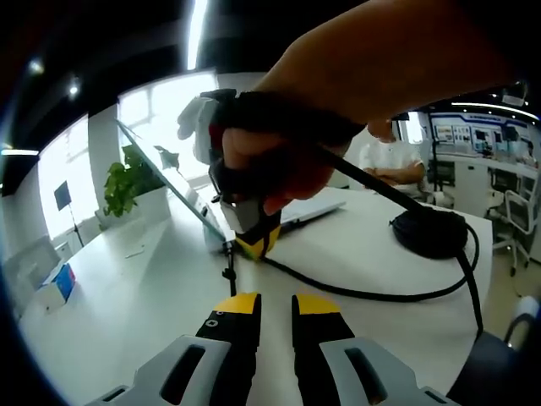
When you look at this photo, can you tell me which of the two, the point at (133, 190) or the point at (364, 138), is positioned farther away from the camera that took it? the point at (364, 138)
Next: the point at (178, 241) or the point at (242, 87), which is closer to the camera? the point at (178, 241)
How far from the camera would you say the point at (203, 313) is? 0.146 m
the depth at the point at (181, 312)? 0.148 m
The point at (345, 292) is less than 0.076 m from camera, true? no
